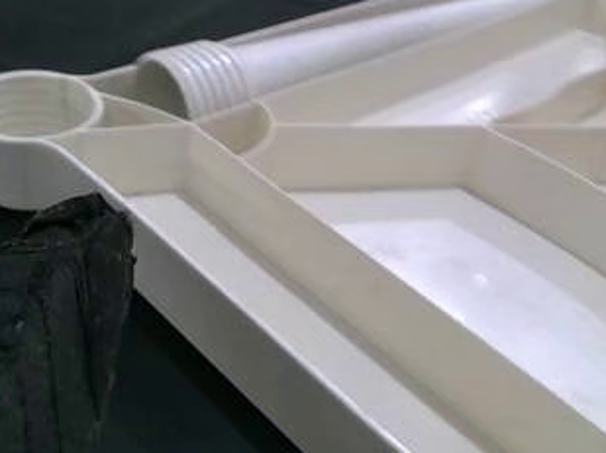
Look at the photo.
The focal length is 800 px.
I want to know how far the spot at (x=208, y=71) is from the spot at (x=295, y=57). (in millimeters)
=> Just about 46 mm.
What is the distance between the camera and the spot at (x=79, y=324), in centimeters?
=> Roughly 8.7 cm.
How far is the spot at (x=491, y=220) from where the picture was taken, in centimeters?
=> Somewhere near 30.4 cm.
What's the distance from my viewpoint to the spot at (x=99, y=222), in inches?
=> It's 3.7 in away.
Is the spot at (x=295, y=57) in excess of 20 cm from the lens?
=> yes
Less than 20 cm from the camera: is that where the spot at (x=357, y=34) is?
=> no
